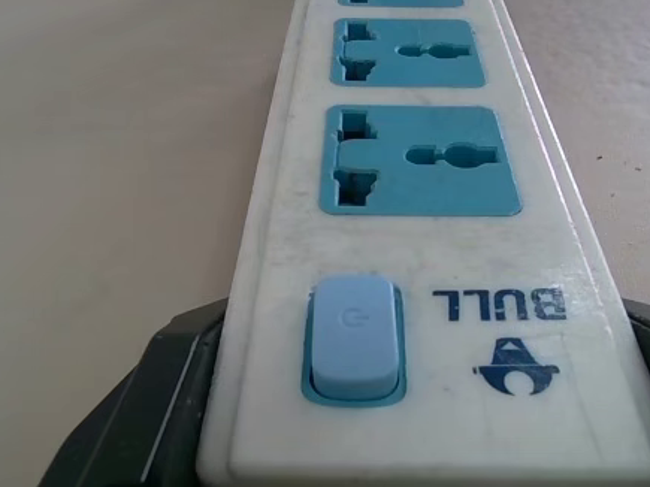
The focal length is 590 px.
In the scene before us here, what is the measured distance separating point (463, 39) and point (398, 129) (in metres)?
0.043

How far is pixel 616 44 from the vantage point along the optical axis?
0.661 ft

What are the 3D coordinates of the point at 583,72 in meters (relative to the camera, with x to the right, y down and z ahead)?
(0.085, -0.056, 0.191)

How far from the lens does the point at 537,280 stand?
0.268ft

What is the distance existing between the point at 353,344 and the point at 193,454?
0.022 meters

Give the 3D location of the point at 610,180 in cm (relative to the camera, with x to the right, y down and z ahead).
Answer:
(7.5, -1.7, 15.2)

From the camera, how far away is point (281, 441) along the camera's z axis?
6.6cm

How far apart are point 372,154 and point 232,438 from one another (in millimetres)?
58

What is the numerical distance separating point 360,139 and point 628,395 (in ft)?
0.210

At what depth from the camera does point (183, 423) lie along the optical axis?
0.066m

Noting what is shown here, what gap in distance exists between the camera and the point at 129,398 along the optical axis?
0.226ft

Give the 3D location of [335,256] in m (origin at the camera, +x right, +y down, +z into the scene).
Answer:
(0.002, 0.002, 0.088)

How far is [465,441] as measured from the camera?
0.215ft

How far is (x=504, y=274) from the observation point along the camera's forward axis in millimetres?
83

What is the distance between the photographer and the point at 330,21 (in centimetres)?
15.2

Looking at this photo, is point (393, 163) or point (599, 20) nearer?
point (393, 163)

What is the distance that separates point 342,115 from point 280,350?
58 millimetres

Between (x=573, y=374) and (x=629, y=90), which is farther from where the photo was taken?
(x=629, y=90)

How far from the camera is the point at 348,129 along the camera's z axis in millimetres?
118

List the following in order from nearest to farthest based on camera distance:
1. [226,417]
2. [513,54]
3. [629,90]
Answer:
[226,417] < [513,54] < [629,90]

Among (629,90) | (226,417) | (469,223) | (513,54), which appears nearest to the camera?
(226,417)
